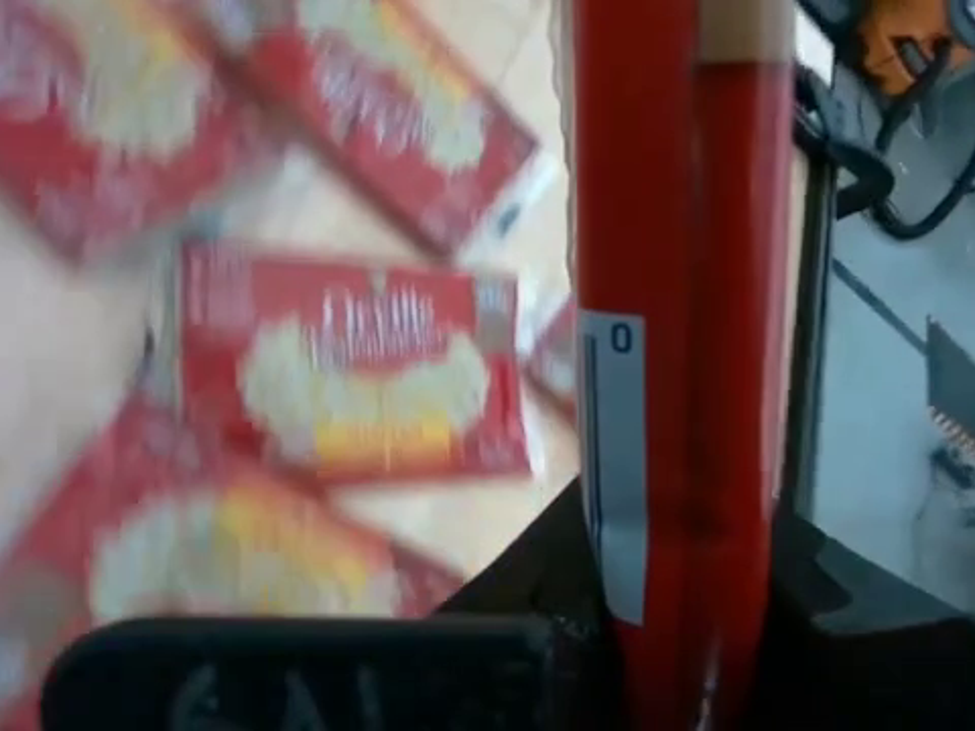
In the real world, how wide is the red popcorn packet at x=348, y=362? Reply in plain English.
0.10 m, roughly.
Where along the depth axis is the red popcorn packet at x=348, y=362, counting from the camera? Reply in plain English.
Close to 0.29 m.
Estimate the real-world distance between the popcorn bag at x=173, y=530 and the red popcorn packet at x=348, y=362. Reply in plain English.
Looks like 0.09 m.
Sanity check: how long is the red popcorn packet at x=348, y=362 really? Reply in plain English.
0.15 m.
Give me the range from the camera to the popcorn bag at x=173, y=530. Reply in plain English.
That's 0.23 m.
